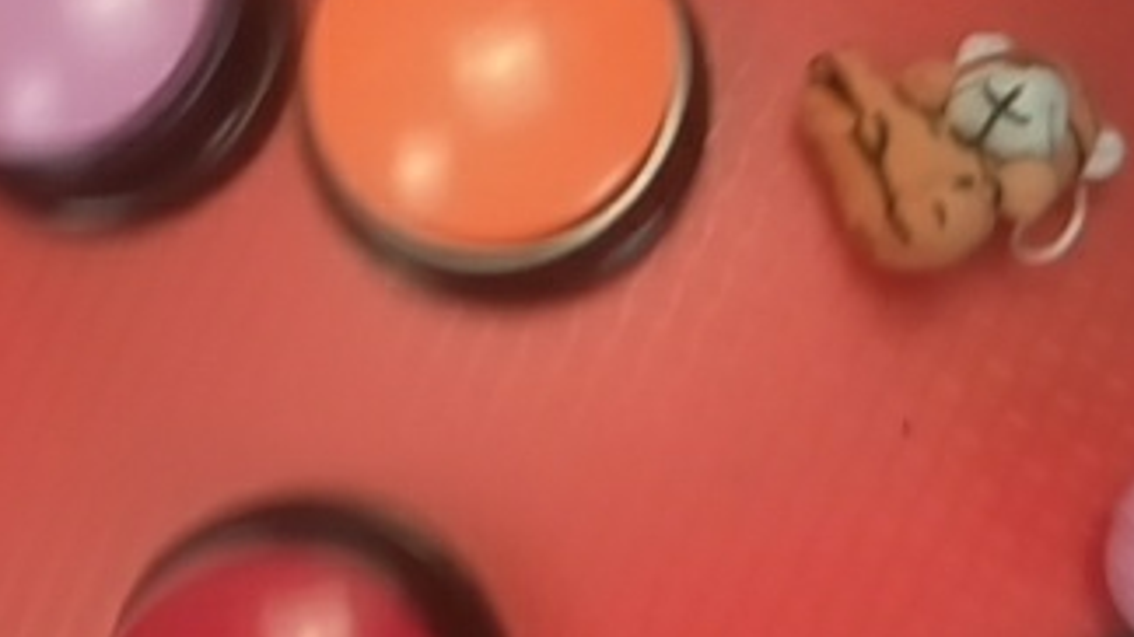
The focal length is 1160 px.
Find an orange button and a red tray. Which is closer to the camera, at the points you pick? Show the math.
Orange button: at (498, 47), depth ≈ 22.2 cm
Red tray: at (778, 495), depth ≈ 25.0 cm
Compare the depths: 22.2 < 25.0
Closer: orange button
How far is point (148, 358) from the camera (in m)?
0.255
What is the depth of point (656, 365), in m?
0.252
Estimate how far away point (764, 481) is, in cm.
25.0
